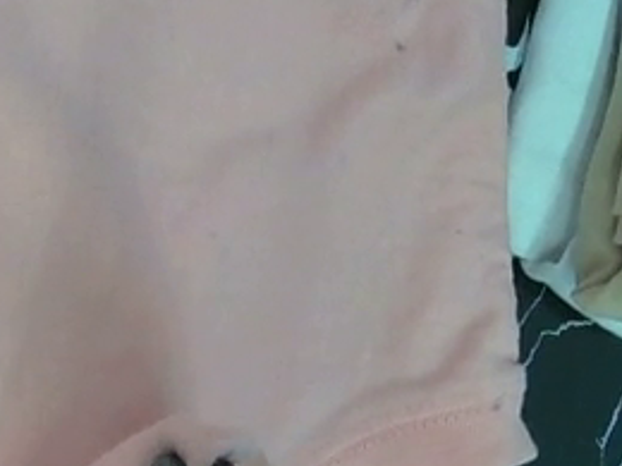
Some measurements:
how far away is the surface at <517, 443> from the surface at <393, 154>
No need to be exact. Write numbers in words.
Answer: Three inches.
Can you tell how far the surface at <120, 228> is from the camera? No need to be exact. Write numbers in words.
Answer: Eight inches.
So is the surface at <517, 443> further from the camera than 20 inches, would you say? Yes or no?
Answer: No.
